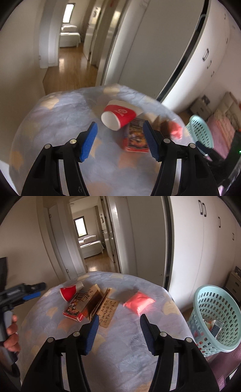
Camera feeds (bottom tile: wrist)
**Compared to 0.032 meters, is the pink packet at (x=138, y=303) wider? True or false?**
True.

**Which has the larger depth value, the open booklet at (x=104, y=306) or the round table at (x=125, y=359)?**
The open booklet.

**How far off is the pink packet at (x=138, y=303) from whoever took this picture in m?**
0.192 meters.

